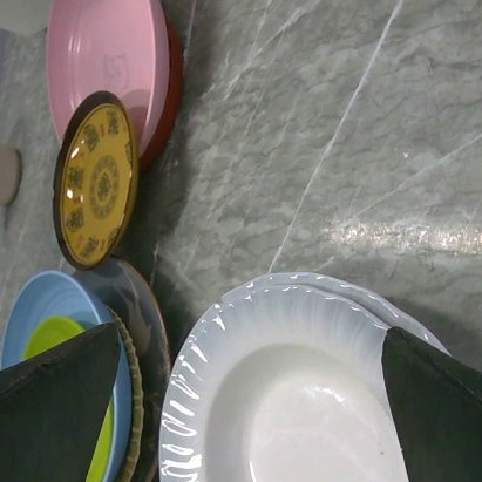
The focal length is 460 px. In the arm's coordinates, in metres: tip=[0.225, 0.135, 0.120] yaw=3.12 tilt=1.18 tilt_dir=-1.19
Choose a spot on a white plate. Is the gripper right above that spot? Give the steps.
White plate: pixel (284, 469)
Where the gripper would land: (362, 338)
Gap right in the picture: about -0.070 m
Gap up in the picture: about -0.072 m
Picture right, in the arm's axes = (cos(yaw), sin(yaw)) = (cos(3.12), sin(3.12)) = (-1.000, 0.022)
Picture up, in the arm's axes = (-sin(yaw), cos(yaw)) = (-0.022, -1.000)
Move = gap right * picture right + gap up * picture up = -0.070 * (-1.000, 0.022) + (-0.072) * (-0.022, -1.000) = (0.072, 0.070) m
Goal = tip + move = (0.225, 0.135) + (0.072, 0.070) = (0.297, 0.205) m
Length of the move = sqrt(0.072^2 + 0.070^2) = 0.100 m
Lined up (within 0.02 m)? 0.100 >= 0.02, so no
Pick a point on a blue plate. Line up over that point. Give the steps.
Blue plate: pixel (52, 293)
Where the gripper would land: (362, 338)
Gap right in the picture: about -0.305 m
Gap up in the picture: about 0.040 m
Picture right, in the arm's axes = (cos(yaw), sin(yaw)) = (cos(3.12), sin(3.12)) = (-1.000, 0.022)
Picture up, in the arm's axes = (-sin(yaw), cos(yaw)) = (-0.022, -1.000)
Move = gap right * picture right + gap up * picture up = -0.305 * (-1.000, 0.022) + 0.040 * (-0.022, -1.000) = (0.304, -0.047) m
Goal = tip + move = (0.225, 0.135) + (0.304, -0.047) = (0.529, 0.088) m
Length of the move = sqrt(0.304^2 + (-0.047)^2) = 0.308 m
Lined up before moving (within 0.02 m)? 0.308 >= 0.02, so no
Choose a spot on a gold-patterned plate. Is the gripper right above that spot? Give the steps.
Gold-patterned plate: pixel (96, 163)
Where the gripper would land: (362, 338)
Gap right in the picture: about -0.272 m
Gap up in the picture: about 0.156 m
Picture right, in the arm's axes = (cos(yaw), sin(yaw)) = (cos(3.12), sin(3.12)) = (-1.000, 0.022)
Picture up, in the arm's axes = (-sin(yaw), cos(yaw)) = (-0.022, -1.000)
Move = gap right * picture right + gap up * picture up = -0.272 * (-1.000, 0.022) + 0.156 * (-0.022, -1.000) = (0.269, -0.162) m
Goal = tip + move = (0.225, 0.135) + (0.269, -0.162) = (0.494, -0.027) m
Length of the move = sqrt(0.269^2 + (-0.162)^2) = 0.314 m
Lined up (within 0.02 m)? 0.314 >= 0.02, so no
